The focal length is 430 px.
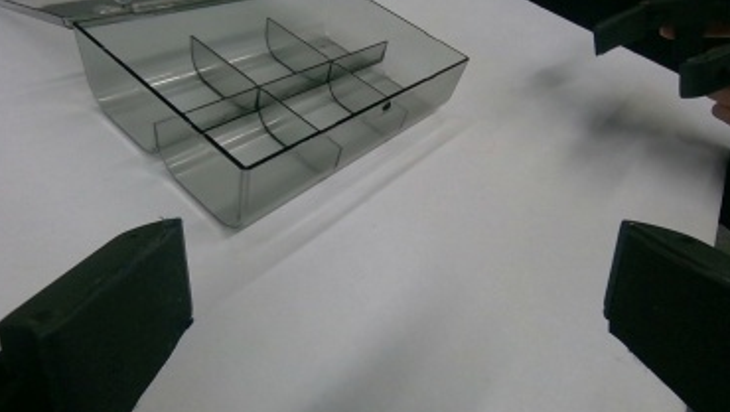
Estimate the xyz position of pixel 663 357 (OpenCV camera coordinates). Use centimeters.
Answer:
(5.3, 2.7, 7.6)

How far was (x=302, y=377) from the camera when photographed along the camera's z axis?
16.1 centimetres

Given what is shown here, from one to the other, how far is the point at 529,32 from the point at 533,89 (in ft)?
0.406

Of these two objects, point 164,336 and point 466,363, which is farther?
point 466,363

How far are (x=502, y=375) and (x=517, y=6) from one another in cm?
46.0

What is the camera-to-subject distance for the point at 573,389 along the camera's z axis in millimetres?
188

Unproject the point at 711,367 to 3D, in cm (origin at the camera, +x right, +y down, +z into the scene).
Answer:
(5.4, 2.5, 6.8)

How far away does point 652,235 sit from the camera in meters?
0.079

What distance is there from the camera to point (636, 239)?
8.0 centimetres

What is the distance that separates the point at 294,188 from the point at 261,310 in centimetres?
6.1

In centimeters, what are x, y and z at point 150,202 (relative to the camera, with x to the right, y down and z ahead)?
(-9.8, -0.2, 19.4)

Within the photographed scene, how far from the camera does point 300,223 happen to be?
0.686 feet

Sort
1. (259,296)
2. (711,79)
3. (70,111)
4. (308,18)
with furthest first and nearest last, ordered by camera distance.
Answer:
(308,18) → (711,79) → (70,111) → (259,296)

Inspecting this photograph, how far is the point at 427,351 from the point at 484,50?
0.312 metres

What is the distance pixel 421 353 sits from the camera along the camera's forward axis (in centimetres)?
18.0

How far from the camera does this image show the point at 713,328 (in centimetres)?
6.7

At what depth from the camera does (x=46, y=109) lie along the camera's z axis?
215 mm

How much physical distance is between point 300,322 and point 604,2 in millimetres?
631

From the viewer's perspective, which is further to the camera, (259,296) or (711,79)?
(711,79)

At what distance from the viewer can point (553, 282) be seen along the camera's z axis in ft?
0.746

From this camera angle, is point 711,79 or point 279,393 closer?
point 279,393

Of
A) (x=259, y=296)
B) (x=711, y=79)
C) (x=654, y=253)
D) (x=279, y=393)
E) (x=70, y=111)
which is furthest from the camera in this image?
(x=711, y=79)

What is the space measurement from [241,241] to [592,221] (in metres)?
0.214
